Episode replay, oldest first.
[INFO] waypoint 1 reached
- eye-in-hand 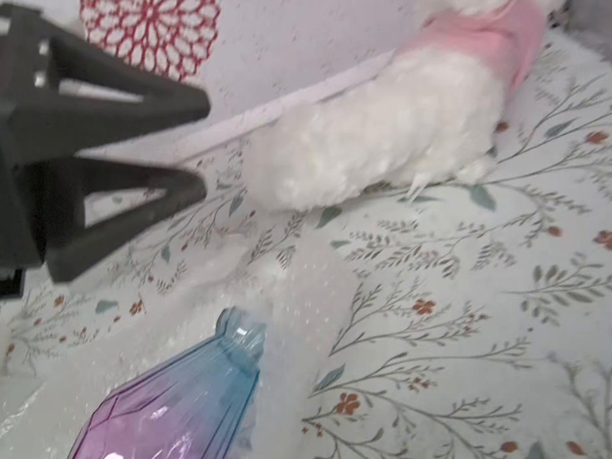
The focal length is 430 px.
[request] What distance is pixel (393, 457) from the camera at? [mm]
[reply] 268 millimeters
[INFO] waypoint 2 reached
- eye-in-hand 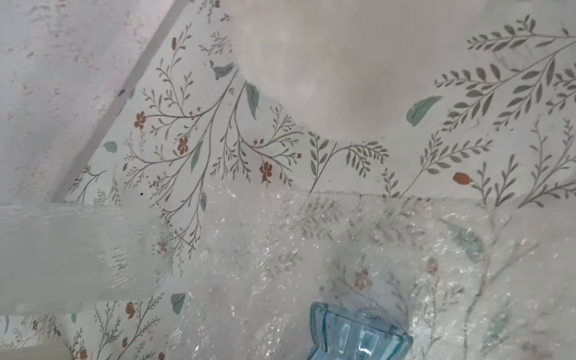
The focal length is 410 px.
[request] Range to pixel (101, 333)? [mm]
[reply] 448 millimeters
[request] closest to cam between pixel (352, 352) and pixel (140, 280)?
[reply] pixel (352, 352)
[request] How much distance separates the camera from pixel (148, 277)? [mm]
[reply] 390 millimeters
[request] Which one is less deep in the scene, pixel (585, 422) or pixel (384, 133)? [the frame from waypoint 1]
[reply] pixel (585, 422)
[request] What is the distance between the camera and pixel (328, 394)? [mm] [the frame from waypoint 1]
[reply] 306 millimeters
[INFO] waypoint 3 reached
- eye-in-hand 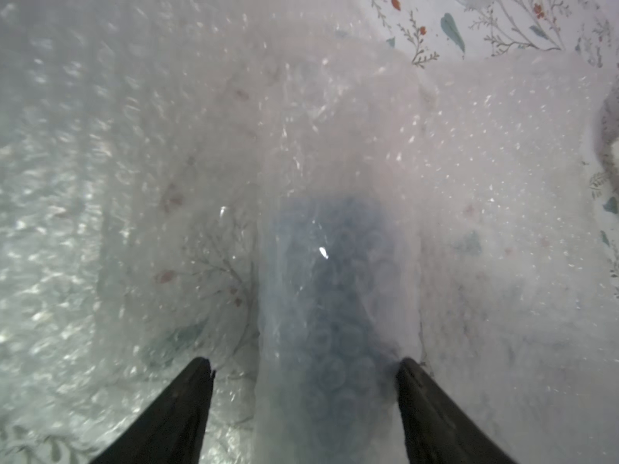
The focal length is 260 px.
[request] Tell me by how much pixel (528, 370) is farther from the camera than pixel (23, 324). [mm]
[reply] 118 millimeters
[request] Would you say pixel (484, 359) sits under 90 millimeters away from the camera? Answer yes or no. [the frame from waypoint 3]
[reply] no
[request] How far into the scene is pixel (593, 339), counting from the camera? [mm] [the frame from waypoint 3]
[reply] 260 millimeters
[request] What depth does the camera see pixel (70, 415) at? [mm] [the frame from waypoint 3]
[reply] 106 millimeters
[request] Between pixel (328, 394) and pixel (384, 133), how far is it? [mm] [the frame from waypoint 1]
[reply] 177 millimeters
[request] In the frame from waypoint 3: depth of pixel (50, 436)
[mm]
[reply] 103 millimeters
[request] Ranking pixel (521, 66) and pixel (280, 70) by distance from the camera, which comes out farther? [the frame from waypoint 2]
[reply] pixel (521, 66)
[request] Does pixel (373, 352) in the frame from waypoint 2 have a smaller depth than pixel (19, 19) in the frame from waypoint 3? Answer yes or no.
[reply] no
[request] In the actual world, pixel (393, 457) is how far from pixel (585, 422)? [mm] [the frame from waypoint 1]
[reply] 106 millimeters
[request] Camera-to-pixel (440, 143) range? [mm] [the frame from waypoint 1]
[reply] 359 millimeters
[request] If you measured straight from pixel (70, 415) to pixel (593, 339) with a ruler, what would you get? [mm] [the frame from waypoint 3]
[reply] 406 millimeters
